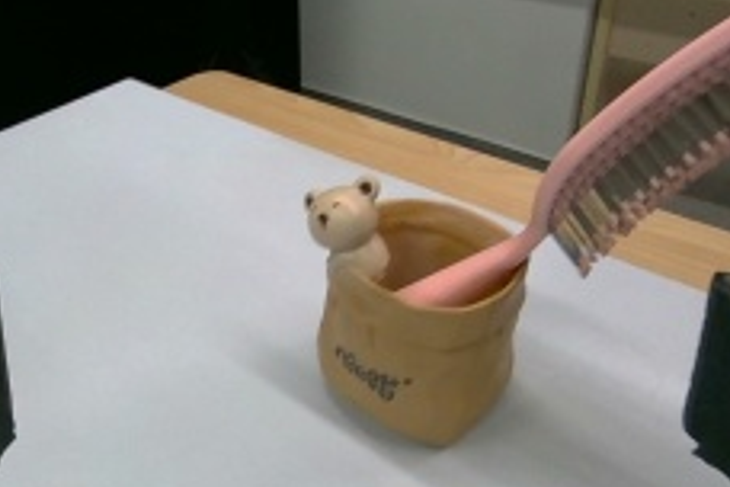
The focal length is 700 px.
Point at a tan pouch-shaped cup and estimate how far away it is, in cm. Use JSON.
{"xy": [414, 360], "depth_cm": 26.2}
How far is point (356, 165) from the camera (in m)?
0.53
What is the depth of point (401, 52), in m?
1.65
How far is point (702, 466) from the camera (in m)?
0.27
